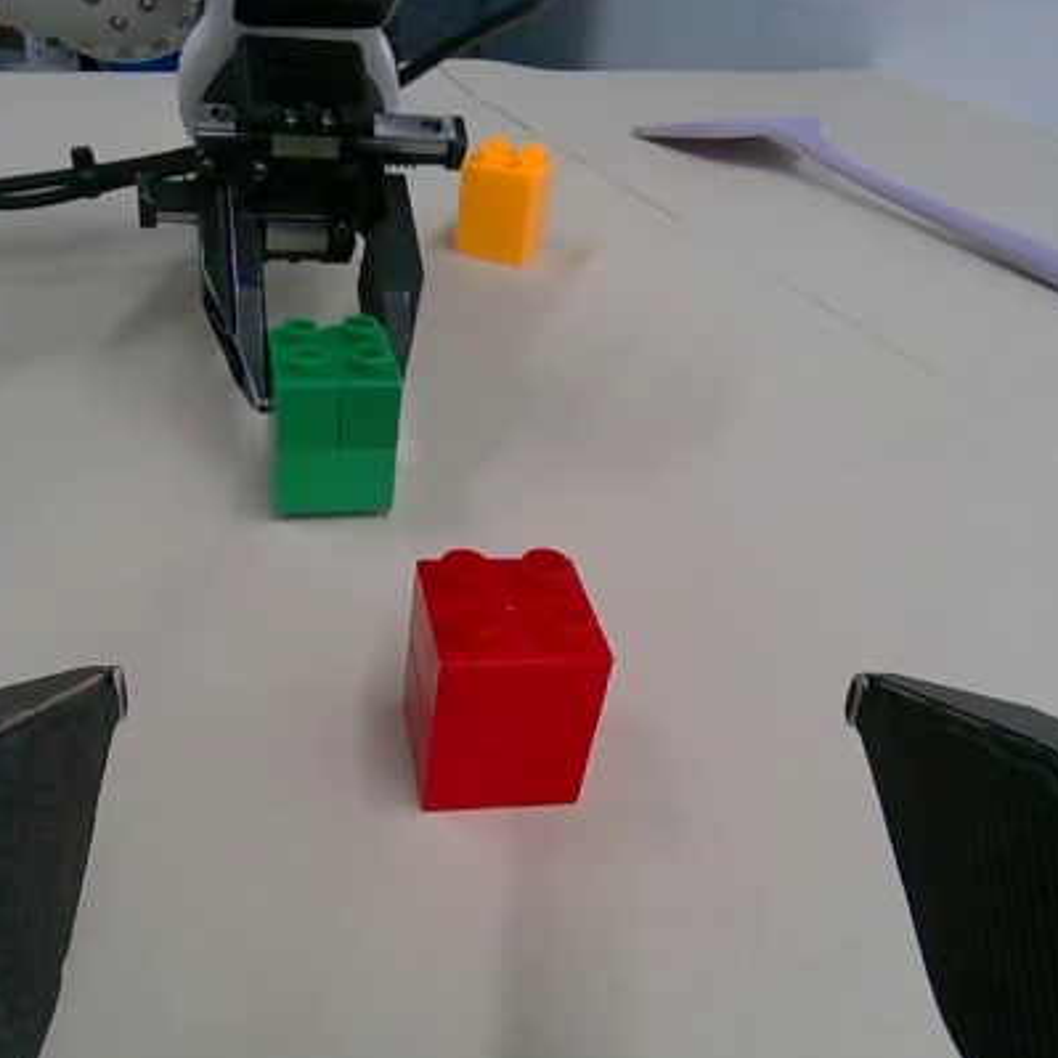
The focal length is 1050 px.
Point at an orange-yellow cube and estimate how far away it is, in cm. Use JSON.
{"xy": [505, 181], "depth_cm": 40.5}
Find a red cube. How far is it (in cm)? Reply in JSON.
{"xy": [510, 658], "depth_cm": 17.7}
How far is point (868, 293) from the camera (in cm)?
44.4
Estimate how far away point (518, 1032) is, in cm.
16.3
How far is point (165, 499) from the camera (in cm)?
27.3
